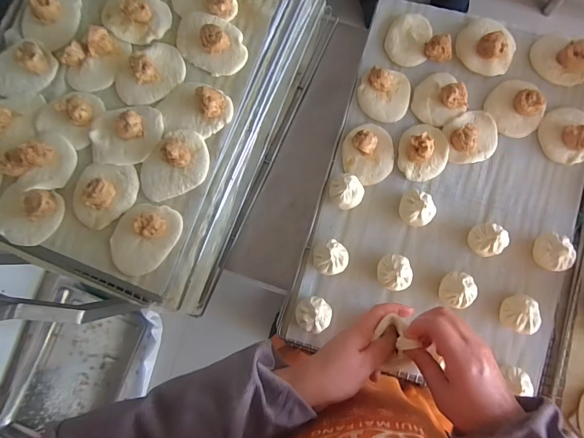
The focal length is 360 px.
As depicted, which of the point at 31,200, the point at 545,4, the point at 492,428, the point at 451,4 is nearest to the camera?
the point at 492,428

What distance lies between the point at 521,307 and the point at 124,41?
700 mm

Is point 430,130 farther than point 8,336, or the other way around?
point 8,336

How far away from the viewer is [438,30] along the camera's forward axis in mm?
585

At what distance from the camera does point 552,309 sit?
1.696ft

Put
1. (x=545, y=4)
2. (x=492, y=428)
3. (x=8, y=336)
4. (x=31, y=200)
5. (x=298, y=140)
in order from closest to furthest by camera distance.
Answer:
(x=492, y=428) < (x=31, y=200) < (x=298, y=140) < (x=545, y=4) < (x=8, y=336)

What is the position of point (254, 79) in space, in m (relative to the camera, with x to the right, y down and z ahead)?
(-0.055, -0.211, 0.556)

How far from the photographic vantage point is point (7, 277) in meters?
1.436

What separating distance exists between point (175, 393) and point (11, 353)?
1.602 metres

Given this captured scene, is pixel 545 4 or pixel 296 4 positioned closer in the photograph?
pixel 296 4

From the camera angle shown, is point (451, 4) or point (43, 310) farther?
point (451, 4)

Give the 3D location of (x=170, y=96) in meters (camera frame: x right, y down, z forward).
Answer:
(-0.176, -0.180, 0.555)

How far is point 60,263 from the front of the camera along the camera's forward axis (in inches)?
22.36

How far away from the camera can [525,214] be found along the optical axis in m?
0.541

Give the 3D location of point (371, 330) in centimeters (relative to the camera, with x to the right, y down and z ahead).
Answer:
(8.6, 11.9, 37.9)

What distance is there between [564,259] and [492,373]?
0.275 metres

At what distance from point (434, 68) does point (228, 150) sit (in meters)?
0.365

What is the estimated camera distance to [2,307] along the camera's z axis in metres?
0.887

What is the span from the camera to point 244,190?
63.8 centimetres

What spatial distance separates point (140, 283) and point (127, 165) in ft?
0.560

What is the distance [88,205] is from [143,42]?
0.842 ft

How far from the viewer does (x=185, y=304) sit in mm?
573

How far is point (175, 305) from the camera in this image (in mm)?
562
